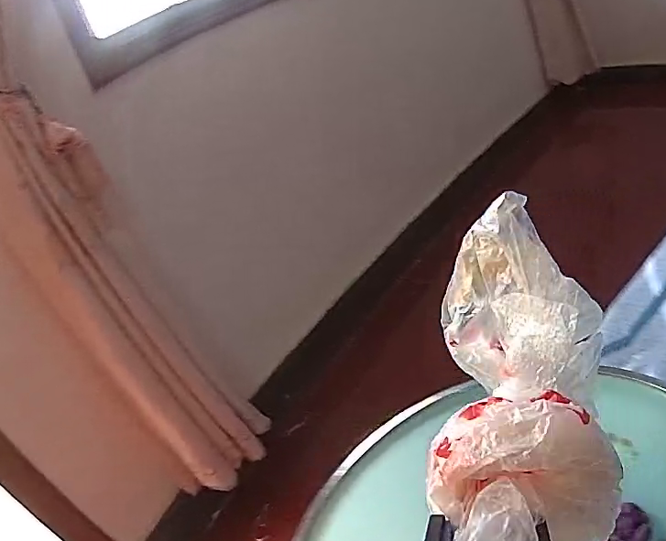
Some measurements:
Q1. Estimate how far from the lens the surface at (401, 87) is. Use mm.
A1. approximately 1659 mm

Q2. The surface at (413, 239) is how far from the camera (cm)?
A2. approximately 169.6 cm

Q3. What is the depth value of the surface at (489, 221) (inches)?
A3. approximately 6.3 in

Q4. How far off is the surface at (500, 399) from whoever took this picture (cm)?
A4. approximately 12.0 cm

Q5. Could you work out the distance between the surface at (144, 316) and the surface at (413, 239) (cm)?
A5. approximately 96.5 cm

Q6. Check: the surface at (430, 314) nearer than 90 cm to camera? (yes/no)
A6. no

